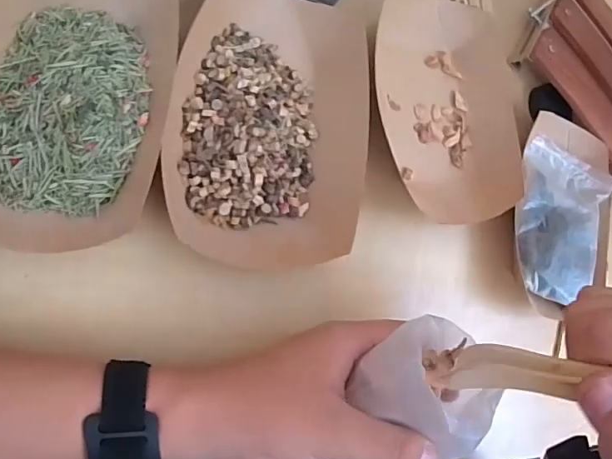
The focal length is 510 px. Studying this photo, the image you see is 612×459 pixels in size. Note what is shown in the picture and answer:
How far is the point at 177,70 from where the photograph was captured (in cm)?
27.2

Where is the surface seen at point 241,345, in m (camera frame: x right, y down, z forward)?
(-0.038, 0.067, 0.293)

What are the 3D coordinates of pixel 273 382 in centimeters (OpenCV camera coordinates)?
(-1.7, 7.1, 23.3)

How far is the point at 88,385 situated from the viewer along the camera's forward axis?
21.7 cm

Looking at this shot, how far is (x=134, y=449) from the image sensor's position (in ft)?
0.684

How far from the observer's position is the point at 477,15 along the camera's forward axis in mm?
390

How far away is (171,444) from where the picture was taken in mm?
218

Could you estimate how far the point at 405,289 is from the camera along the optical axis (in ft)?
1.136

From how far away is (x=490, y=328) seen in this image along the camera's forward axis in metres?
0.377

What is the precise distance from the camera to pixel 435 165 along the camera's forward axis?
0.364 meters

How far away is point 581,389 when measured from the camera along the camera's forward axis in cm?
17.7
